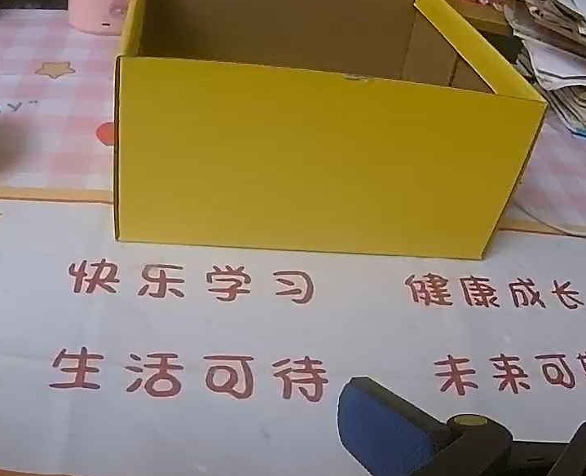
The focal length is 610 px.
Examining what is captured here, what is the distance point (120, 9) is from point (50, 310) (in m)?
0.383

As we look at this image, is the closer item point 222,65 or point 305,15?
point 222,65

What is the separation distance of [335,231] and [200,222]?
0.269 ft

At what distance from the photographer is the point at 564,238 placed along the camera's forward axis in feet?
1.489

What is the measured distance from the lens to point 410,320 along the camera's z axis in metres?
0.354

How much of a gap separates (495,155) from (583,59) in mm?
348

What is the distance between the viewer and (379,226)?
37.4 centimetres

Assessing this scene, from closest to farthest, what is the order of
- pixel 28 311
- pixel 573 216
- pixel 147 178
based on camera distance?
1. pixel 28 311
2. pixel 147 178
3. pixel 573 216

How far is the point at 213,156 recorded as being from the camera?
0.323 meters

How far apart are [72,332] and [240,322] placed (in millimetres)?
89

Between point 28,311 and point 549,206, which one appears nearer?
point 28,311

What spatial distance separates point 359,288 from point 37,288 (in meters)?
0.188

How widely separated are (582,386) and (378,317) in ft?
0.461

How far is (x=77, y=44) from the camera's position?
55.6 centimetres

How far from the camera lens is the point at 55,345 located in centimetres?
28.7

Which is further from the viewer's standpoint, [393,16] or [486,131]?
[393,16]

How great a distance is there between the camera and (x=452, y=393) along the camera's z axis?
0.319m

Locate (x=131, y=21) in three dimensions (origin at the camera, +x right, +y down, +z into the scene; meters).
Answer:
(-0.086, -0.122, 0.316)

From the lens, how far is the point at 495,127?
1.108 ft

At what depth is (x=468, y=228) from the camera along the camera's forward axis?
388mm

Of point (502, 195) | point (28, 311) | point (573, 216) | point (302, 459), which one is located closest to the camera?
point (302, 459)

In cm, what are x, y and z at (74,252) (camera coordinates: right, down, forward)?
(-12.7, 0.8, 34.0)

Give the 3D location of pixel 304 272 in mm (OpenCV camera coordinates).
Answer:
(7, 21, 367)
